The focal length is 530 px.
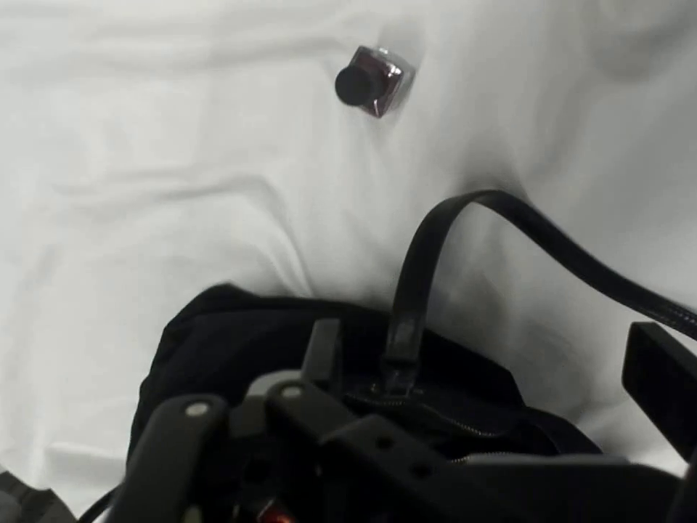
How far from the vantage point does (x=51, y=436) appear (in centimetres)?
46.1

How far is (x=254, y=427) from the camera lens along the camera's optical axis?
4.43 inches

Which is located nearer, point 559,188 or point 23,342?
point 559,188

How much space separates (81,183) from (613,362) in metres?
0.378

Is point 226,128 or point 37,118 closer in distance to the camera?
point 226,128

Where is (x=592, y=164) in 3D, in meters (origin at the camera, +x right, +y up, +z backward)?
(0.138, 0.055, -0.293)

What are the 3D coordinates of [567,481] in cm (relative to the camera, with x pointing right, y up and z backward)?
(3.7, -3.7, -8.8)

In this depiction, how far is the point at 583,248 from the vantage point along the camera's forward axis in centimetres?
31.2

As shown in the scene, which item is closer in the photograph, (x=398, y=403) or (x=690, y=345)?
(x=398, y=403)

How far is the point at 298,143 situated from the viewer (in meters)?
0.333

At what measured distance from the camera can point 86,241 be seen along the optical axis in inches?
15.65

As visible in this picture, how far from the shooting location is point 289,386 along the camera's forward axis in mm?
116

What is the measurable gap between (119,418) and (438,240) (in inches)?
13.21

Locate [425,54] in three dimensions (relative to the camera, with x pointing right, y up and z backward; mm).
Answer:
(43, 115, -295)

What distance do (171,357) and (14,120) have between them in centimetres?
20.0

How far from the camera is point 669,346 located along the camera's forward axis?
0.134 m

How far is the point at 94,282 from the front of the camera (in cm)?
40.6

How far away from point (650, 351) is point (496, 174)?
0.609ft

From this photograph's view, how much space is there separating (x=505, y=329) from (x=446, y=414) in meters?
0.089

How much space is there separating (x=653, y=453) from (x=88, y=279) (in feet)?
1.371

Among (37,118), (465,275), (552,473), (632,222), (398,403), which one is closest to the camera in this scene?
(552,473)

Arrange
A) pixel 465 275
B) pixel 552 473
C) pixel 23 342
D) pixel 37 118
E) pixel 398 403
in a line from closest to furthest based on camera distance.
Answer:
pixel 552 473, pixel 398 403, pixel 465 275, pixel 37 118, pixel 23 342

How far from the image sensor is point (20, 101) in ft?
1.223
